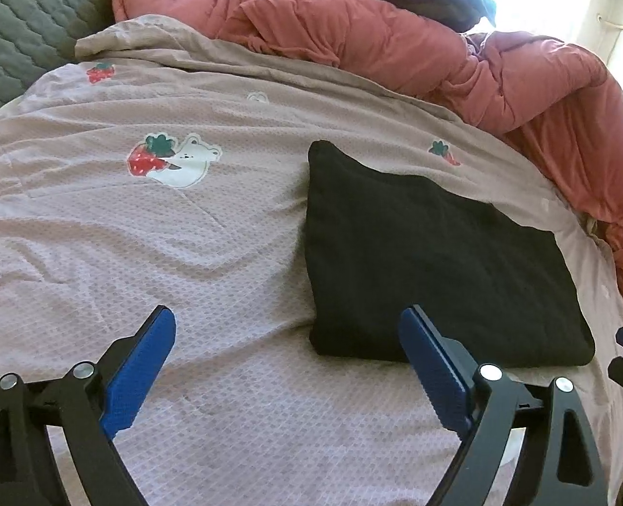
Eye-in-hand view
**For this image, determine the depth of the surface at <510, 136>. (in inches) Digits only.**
22.4

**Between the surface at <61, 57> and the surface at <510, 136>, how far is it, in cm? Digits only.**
99.9

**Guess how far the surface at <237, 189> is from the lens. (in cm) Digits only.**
26.8

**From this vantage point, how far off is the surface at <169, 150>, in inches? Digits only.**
10.7

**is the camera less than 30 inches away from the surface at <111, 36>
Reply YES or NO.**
YES.

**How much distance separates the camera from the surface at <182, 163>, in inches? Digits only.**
10.5

